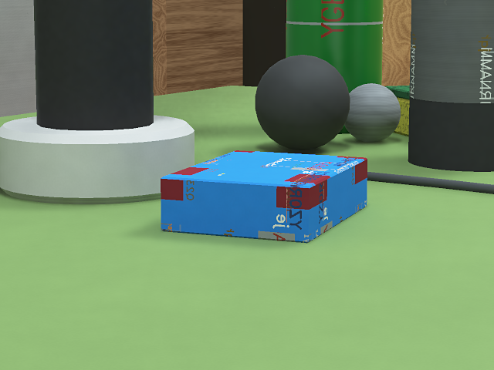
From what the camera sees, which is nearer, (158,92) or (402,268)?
(402,268)

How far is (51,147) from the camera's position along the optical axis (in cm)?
64.1

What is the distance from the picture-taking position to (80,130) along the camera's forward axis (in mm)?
659

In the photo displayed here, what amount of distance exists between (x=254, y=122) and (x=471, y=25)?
0.279m

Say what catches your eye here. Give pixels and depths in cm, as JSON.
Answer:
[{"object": "box", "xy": [264, 195], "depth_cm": 56.0}]

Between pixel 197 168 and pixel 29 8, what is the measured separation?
726 mm

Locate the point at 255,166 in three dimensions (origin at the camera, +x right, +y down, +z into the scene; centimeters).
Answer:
(0.4, -0.9, 60.8)

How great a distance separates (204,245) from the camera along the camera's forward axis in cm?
55.3

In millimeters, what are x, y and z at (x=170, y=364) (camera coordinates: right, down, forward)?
(-23, 54, 387)

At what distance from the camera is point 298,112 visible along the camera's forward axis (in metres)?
0.805

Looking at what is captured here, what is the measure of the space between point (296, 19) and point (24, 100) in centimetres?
45.2

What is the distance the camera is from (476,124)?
74.7cm

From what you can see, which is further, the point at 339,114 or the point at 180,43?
the point at 180,43

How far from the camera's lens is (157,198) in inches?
26.03

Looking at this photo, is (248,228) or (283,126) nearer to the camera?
(248,228)

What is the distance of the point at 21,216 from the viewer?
617 millimetres

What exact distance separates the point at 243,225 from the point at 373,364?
18.6cm

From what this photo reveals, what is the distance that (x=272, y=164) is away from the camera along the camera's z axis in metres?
0.613
